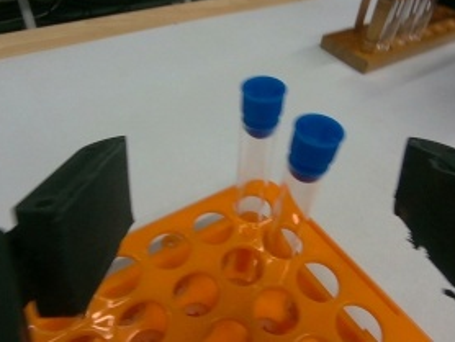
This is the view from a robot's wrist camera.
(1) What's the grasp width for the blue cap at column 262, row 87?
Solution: 0.014 metres.
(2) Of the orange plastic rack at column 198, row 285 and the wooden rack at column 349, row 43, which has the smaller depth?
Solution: The orange plastic rack.
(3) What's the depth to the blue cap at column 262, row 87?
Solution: 0.129 metres.
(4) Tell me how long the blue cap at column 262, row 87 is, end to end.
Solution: 0.023 metres.
